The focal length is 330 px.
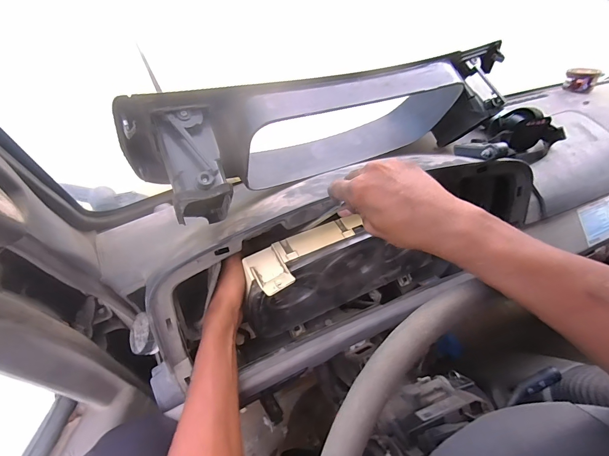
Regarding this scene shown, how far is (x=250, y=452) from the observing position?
83.5 centimetres

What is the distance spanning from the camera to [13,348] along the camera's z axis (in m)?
0.352

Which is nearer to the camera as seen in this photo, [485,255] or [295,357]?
[485,255]

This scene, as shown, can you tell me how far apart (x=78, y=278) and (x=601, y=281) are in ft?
1.720

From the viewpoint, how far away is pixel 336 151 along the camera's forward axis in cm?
55.2

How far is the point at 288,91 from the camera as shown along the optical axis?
36.7cm

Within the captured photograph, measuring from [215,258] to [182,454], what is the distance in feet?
0.650

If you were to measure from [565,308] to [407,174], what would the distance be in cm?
16.9

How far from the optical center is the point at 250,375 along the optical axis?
1.430ft

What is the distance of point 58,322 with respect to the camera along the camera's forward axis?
0.432m

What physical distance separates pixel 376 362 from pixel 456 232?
13.2 centimetres

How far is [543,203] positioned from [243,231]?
52.1cm

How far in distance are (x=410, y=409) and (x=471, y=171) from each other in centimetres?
35.4

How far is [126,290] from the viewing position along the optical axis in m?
0.445

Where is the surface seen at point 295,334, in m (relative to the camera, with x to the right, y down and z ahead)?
(-0.016, 0.185, 0.576)

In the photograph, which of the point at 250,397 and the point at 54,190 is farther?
the point at 250,397

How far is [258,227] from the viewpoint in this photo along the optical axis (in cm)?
40.7

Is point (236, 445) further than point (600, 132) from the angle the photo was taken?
No

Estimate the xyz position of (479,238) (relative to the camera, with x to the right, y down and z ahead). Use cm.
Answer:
(15.2, 0.9, 28.8)

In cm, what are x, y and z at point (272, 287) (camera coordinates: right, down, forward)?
(-4.0, 7.5, 41.9)

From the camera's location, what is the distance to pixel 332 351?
474 mm

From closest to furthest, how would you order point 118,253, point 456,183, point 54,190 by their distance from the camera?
point 54,190
point 118,253
point 456,183

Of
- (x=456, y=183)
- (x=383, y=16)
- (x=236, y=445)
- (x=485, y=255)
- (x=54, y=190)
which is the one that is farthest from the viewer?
(x=383, y=16)
